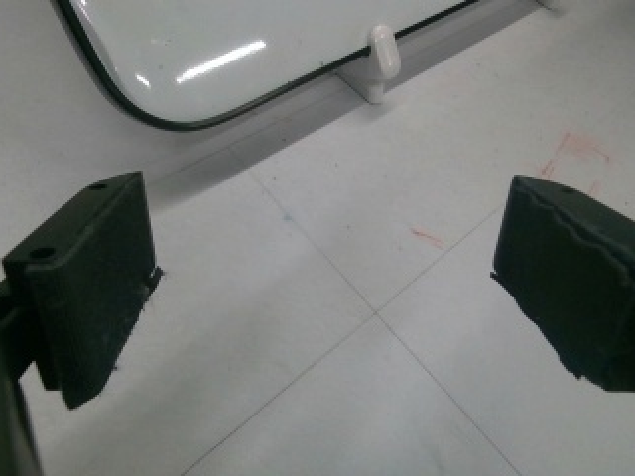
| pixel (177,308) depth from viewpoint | 142 millimetres |
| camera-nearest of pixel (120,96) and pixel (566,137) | pixel (120,96) |
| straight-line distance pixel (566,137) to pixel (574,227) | 179 millimetres |
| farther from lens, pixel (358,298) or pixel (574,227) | pixel (358,298) |
